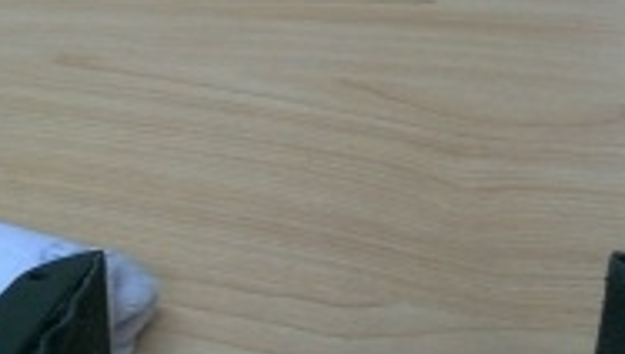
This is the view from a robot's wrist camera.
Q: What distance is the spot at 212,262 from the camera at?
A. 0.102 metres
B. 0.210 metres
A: B
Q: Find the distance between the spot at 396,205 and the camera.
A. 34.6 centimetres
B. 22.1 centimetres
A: B
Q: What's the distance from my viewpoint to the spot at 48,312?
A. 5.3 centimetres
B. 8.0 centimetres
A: B
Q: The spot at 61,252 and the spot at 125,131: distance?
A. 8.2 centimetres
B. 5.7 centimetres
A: A
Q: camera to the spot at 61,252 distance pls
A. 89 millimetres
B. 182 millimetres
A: B
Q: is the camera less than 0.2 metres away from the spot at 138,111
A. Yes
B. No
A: B
